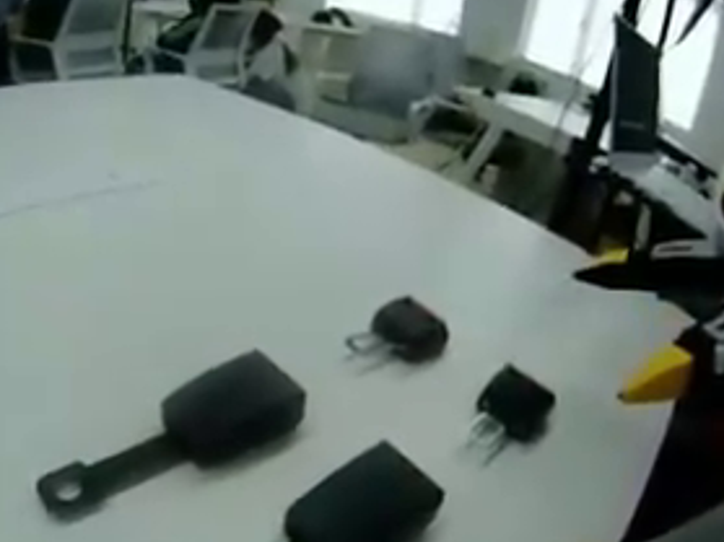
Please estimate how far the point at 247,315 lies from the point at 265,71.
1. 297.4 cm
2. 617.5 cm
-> 1
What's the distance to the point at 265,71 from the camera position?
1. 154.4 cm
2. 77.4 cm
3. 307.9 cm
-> 3
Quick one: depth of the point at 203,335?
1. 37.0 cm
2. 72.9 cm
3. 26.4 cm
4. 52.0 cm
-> 1
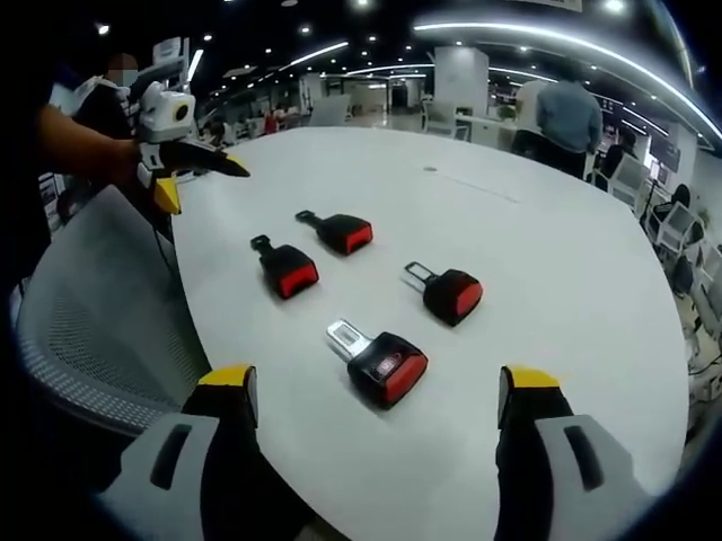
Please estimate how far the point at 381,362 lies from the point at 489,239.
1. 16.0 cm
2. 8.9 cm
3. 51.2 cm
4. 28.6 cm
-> 4
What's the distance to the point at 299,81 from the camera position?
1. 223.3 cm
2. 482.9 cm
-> 2
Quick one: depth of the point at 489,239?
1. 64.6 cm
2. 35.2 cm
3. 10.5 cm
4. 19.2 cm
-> 2
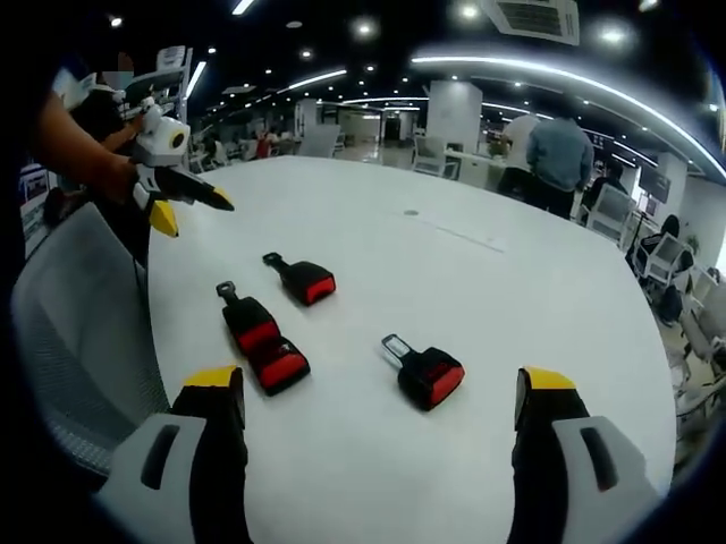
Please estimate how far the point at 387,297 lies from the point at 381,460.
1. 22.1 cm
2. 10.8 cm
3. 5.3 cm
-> 1
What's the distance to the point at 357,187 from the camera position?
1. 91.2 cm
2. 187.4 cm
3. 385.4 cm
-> 1
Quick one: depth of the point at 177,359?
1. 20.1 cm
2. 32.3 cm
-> 1
